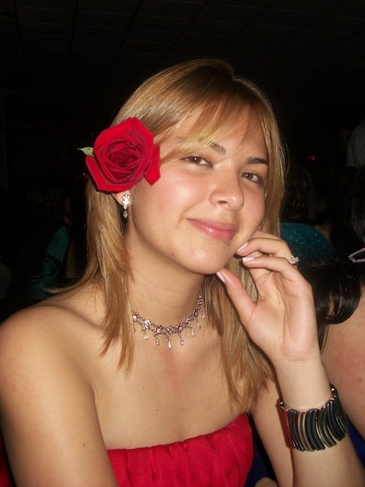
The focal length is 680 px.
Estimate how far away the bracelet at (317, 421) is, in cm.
70.5
